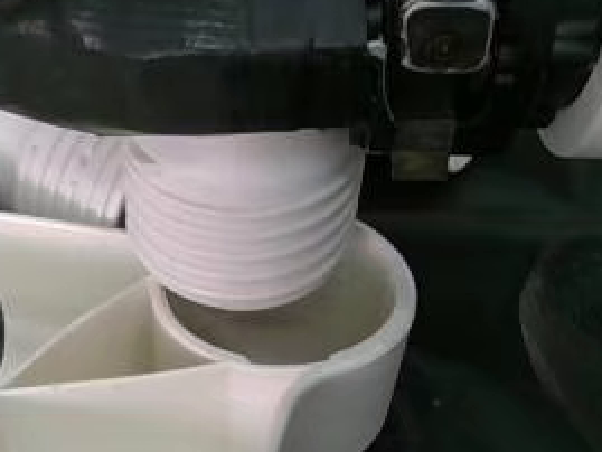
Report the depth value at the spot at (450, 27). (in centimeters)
11.7 centimeters
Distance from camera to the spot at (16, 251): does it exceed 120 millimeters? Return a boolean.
true
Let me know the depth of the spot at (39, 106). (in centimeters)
13.1 centimeters
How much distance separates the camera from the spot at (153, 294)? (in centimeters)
16.9 centimeters
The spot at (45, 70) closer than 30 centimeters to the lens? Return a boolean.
true
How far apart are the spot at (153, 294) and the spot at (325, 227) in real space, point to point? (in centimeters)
3.6 centimeters
